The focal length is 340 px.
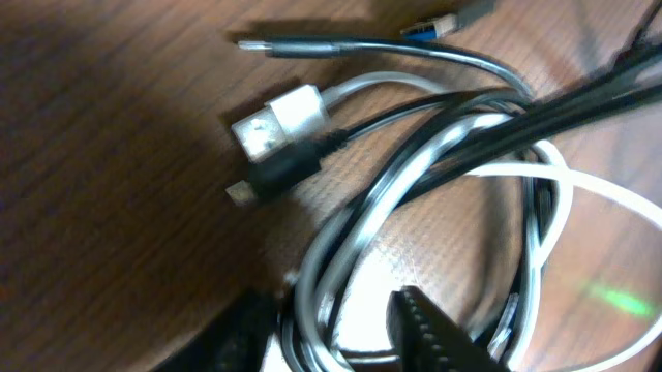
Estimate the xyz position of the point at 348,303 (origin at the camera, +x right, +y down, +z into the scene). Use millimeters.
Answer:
(5, 41, 119)

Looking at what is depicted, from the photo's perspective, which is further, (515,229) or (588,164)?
(588,164)

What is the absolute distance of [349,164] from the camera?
11.3 centimetres

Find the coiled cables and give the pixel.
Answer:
(415, 164)

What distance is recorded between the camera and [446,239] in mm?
138

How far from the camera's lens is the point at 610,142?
19.0cm

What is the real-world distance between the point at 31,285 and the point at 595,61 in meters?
0.244

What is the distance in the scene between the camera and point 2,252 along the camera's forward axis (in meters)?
0.074

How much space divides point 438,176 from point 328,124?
40mm

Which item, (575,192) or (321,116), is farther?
(575,192)

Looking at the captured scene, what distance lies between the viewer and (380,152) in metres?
0.118

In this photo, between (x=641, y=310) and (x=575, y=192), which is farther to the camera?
(x=641, y=310)

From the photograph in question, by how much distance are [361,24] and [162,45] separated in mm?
60

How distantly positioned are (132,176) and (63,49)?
3.2 centimetres

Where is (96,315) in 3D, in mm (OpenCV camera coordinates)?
(-60, 33, 84)

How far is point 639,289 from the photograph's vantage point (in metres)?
0.233

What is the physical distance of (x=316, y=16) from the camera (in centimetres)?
10.1

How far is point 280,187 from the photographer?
9.7cm
